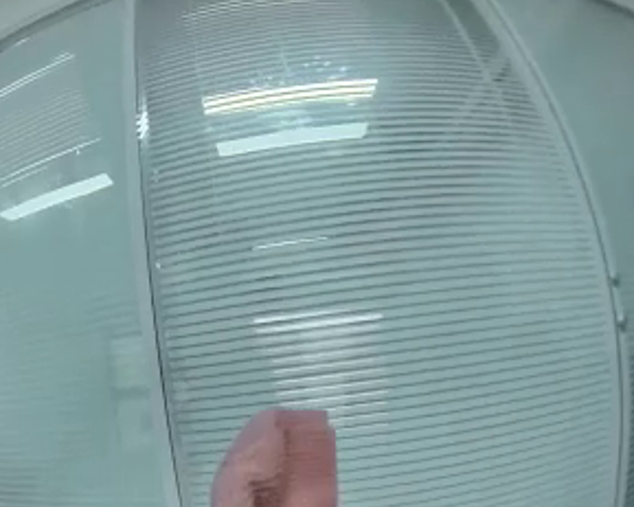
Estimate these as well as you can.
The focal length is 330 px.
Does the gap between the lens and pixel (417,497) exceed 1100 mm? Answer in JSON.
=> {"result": false}
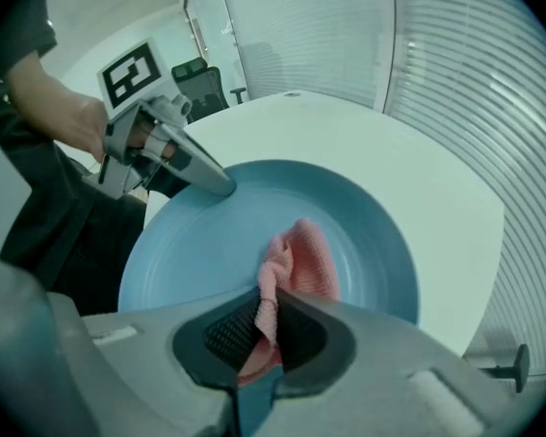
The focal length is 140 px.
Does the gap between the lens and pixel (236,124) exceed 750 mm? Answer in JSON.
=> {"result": false}
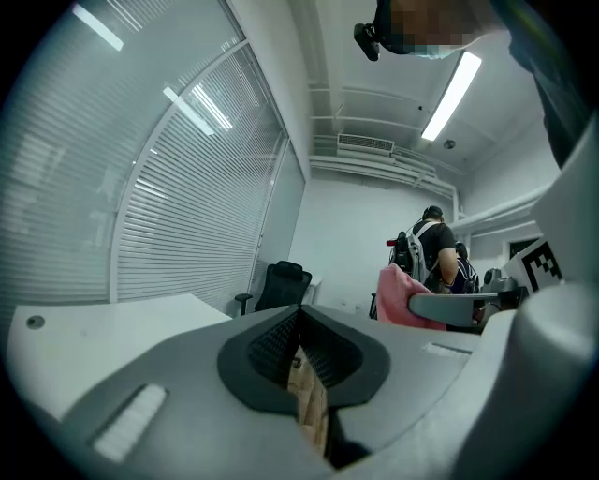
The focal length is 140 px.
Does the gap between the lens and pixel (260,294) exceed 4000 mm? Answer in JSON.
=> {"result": false}
